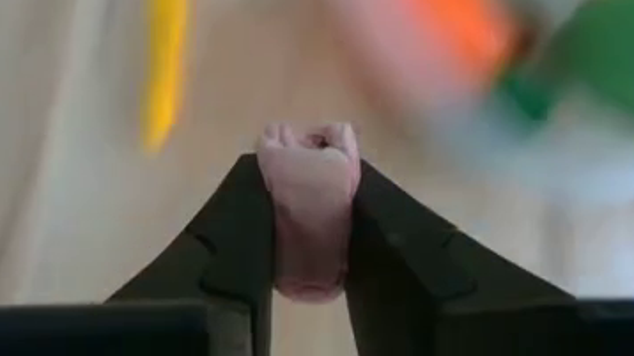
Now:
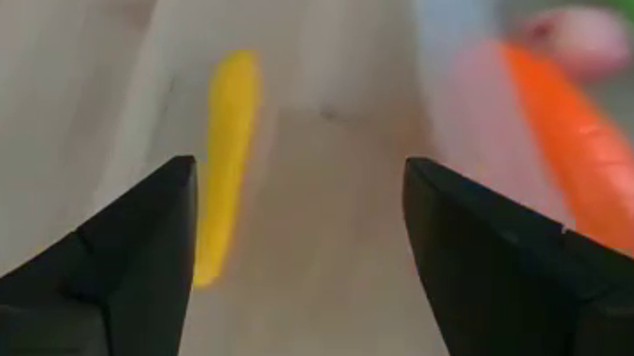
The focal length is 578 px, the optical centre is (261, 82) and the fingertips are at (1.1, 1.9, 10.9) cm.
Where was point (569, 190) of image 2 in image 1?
[431, 38]
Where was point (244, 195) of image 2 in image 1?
[186, 63]
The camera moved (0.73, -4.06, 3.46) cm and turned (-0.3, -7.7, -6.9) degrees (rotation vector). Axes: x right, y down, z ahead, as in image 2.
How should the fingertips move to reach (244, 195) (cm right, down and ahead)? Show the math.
In image 1: (186, 63)
Lens distortion: small
Without the rotation = (186, 63) rotated by (0.3, 7.7, 6.9) degrees = (267, 56)
Parallax in y = 56 - 195 = -139 px
Pixels from centre = 56 - 82 = -26 px
Depth = (focal length * move down - pixels from centre * move ahead) / parallax = (578 * (-4.06) - (-26) * 3.46) / (-139) = (-2346.68 - (-89.96)) / (-139) = -2256.72 / (-139) = 16.2 cm
Right of the camera = (x - centre x) * depth / focal length = (244 - 261) * 16.2 / 578 = -0.5 cm
Down from the camera = (y - centre y) * depth / focal length = (195 - 82) * 16.2 / 578 = 3.2 cm
Offset = (right, down, depth) - fingertips = (-0.5, 3.2, 16.2) - (1.1, 1.9, 10.9) = (-1.6, 1.3, 5.3) cm
Between the fingers? no
